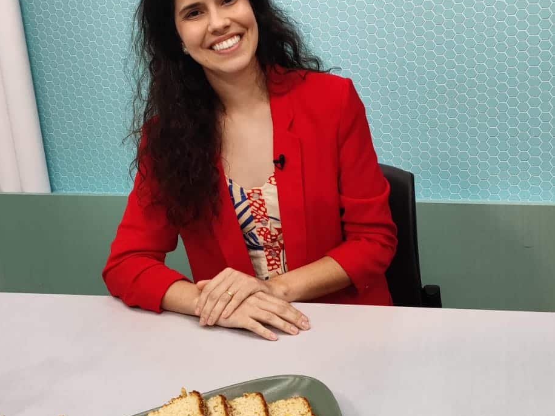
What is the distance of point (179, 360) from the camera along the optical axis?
1.41 m

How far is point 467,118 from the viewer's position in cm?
251

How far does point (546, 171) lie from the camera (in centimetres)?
247

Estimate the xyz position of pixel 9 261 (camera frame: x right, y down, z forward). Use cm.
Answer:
(-106, 21, 314)

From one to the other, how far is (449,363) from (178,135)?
87 centimetres

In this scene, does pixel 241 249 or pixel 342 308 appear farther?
pixel 241 249

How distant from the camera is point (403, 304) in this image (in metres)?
1.97

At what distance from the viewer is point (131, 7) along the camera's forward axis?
274 centimetres

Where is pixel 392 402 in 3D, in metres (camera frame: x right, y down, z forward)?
(0.18, 0.30, 1.20)

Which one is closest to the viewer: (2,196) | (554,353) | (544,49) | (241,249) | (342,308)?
(554,353)

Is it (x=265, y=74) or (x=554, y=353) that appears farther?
(x=265, y=74)

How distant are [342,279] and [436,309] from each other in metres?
0.33

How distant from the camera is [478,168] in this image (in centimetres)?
254

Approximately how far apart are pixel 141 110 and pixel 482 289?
1.33 metres

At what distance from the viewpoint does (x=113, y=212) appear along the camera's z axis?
9.66 feet

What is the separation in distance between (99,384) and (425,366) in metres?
0.56

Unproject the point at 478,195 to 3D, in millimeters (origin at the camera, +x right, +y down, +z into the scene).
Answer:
(682, -43, 2572)

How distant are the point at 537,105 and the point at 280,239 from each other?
1077mm

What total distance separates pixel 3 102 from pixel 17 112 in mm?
60

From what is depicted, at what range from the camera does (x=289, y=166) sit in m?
1.81

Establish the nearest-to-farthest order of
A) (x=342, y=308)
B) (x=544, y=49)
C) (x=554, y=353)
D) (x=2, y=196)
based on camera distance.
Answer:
1. (x=554, y=353)
2. (x=342, y=308)
3. (x=544, y=49)
4. (x=2, y=196)

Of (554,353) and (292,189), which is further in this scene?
(292,189)

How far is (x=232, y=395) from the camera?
49.2 inches
